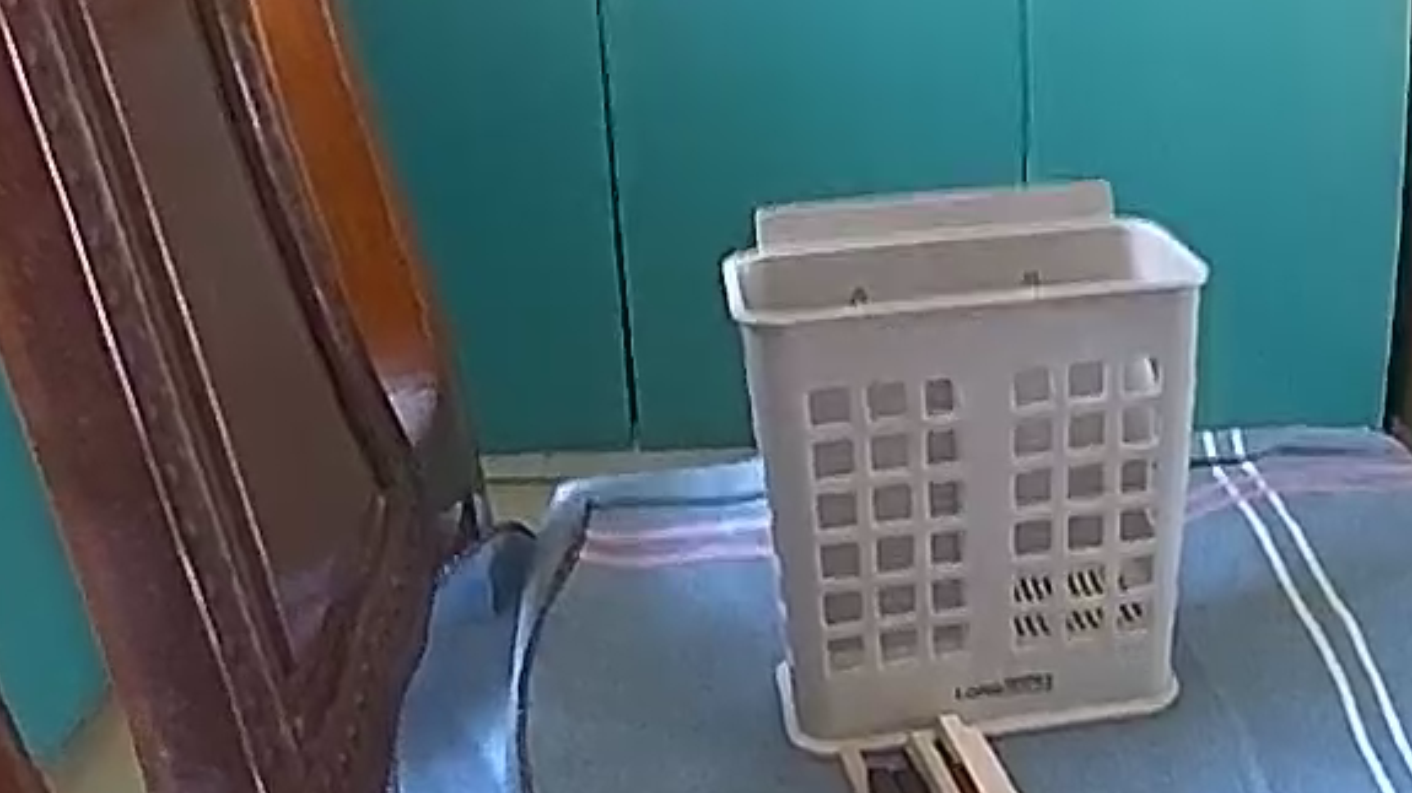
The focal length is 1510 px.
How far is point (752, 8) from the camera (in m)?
1.44
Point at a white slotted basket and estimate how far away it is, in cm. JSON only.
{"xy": [966, 369], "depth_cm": 44.1}
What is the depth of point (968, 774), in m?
0.47
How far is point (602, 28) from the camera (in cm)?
145.2
